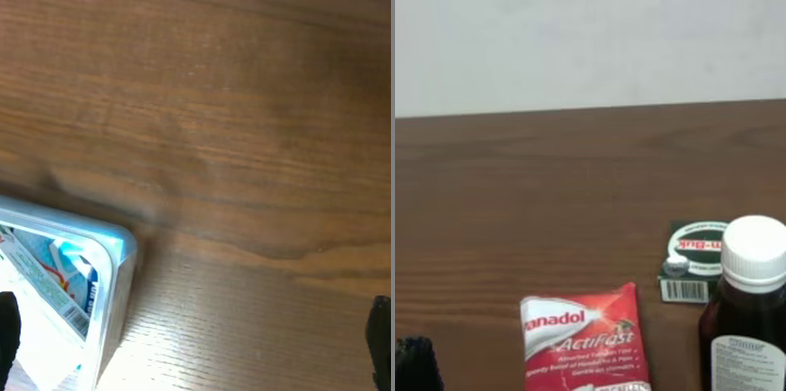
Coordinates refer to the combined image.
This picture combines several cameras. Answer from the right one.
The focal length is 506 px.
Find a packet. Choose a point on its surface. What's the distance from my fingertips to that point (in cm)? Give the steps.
Where the fingertips would meet: at (659, 358), depth ≈ 9.5 cm
Packet: at (586, 388), depth ≈ 24.0 cm
Ahead = object depth - fingertip depth = 24.0 - 9.5 = 14.5 cm
Right of the fingertips ≈ -3.6 cm
Down from the fingertips ≈ 6.6 cm
Straight-line distance = √(ahead² + right² + down²) = √(14.5² + (-3.6)² + 6.6²) = 16.3 cm
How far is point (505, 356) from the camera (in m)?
0.306
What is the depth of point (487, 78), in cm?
60.9
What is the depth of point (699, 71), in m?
0.597
